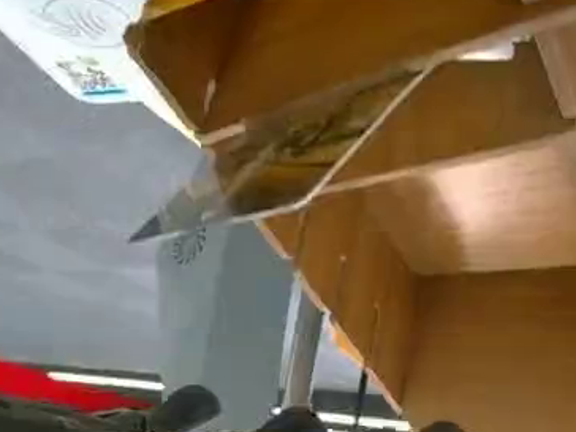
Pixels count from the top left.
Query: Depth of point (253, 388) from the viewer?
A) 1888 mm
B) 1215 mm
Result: B
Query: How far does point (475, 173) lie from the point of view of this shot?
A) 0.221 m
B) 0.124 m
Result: A
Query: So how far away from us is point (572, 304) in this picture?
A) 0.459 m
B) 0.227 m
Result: B
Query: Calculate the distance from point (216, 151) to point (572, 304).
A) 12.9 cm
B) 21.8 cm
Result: A
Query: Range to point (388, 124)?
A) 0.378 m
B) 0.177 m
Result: B
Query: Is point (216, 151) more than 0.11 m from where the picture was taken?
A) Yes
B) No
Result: A
